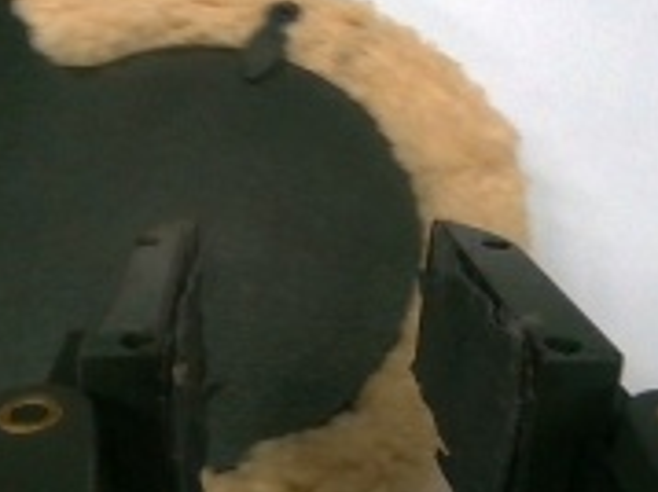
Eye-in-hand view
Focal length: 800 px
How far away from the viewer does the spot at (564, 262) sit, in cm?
Somewhere near 17.3 centimeters.
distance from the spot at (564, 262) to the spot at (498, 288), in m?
It's about 0.091 meters.
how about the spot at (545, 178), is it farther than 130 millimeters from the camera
yep
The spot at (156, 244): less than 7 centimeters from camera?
nope
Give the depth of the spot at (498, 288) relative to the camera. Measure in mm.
Close to 87 millimeters.
